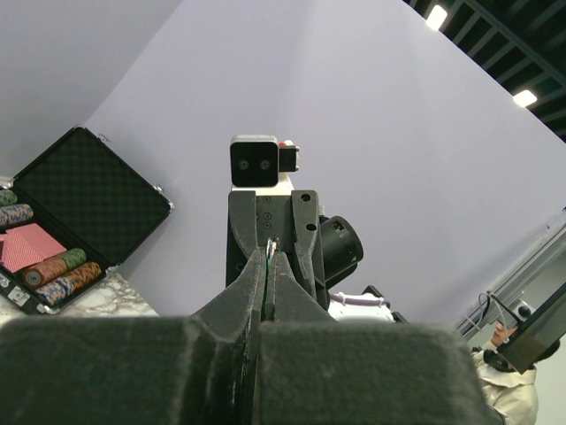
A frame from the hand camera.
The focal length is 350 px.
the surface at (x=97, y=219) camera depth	80.8 cm
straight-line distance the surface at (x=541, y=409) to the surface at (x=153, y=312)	270.6 cm
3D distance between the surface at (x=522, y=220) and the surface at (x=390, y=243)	29.4 cm
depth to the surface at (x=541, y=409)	229.5 cm
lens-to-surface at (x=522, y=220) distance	77.0 cm
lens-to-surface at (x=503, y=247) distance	77.7 cm
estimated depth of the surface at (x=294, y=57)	83.5 cm
